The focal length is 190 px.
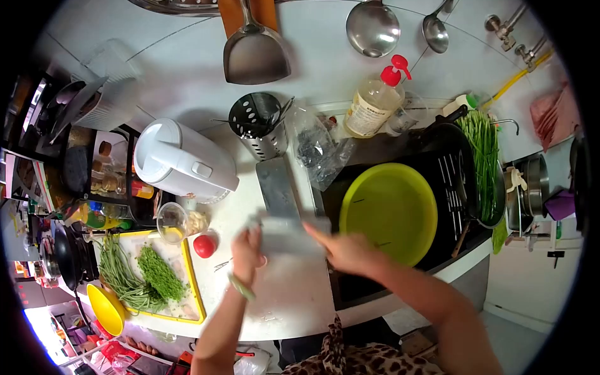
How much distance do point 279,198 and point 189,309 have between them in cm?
42.1

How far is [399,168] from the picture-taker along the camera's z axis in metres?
0.540

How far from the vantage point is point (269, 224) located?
427mm

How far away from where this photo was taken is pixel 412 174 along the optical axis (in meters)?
0.547

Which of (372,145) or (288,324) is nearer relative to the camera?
(288,324)

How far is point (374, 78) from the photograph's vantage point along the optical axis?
31.7 centimetres

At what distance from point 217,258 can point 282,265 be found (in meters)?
0.173

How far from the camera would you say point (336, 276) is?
44.6 centimetres

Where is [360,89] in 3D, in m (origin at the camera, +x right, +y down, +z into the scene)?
(0.123, -0.195, 0.342)

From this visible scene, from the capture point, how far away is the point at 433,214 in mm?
536

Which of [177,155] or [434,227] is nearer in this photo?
[177,155]

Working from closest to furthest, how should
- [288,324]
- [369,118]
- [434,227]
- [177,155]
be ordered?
1. [177,155]
2. [369,118]
3. [288,324]
4. [434,227]

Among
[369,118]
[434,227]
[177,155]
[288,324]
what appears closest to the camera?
[177,155]

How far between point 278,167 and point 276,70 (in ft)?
0.789

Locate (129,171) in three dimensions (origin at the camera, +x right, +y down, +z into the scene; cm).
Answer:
(-34.5, -3.2, 27.8)

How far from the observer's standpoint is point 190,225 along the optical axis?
1.388 feet

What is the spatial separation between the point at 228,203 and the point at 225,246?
11.2 centimetres

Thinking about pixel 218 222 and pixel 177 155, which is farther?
pixel 218 222

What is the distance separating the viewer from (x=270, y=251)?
0.437 m

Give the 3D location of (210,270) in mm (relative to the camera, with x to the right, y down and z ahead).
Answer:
(-240, 225, 450)

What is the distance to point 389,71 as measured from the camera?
27.2 centimetres

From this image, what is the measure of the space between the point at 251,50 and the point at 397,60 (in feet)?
0.760

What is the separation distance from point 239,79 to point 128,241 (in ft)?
1.993
